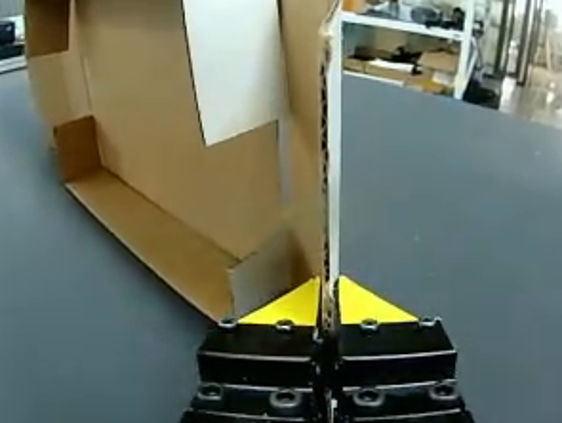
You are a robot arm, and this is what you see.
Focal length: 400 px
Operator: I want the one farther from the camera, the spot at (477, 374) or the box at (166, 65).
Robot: the box at (166, 65)
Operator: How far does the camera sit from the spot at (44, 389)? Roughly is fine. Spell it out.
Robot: thirteen centimetres
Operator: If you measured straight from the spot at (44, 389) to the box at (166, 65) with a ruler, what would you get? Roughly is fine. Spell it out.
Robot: fifteen centimetres
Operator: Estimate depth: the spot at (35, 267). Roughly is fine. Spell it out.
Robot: nineteen centimetres
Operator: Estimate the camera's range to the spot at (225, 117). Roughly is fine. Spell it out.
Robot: ten centimetres
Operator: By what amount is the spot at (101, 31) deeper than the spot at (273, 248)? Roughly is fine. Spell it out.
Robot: six centimetres
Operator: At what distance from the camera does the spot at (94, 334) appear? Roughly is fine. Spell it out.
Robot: sixteen centimetres
